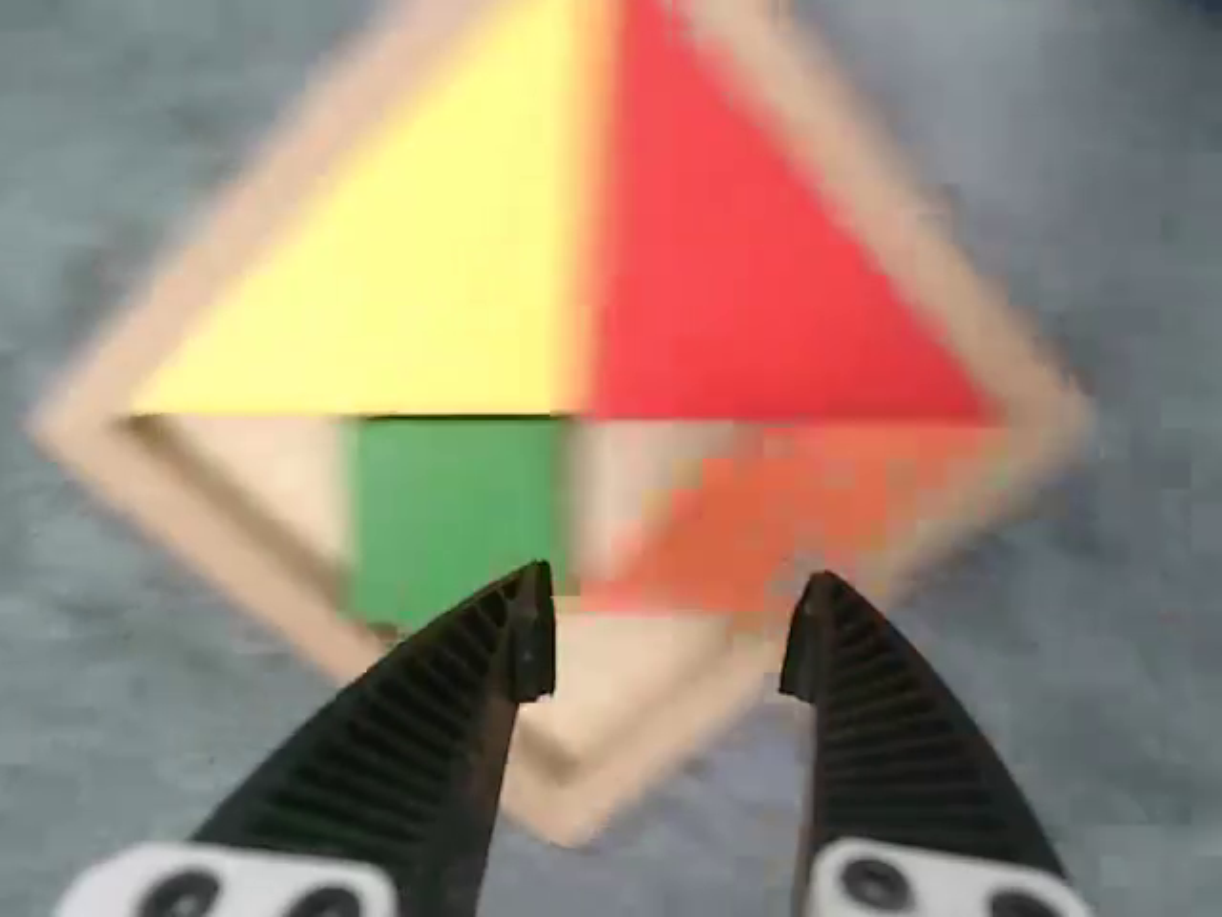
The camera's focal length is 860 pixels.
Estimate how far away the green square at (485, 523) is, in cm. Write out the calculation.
Physical size ~ 3.3 cm
Edge pixels: (356, 523), (558, 523)
Size in the image = 558 - 356 = 202 px
Distance = focal length * physical size / size in the image = 860 * 3.3 / 202 = 14.0 cm
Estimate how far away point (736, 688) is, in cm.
15.8
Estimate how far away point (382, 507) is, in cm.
14.2
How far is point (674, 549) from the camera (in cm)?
14.9
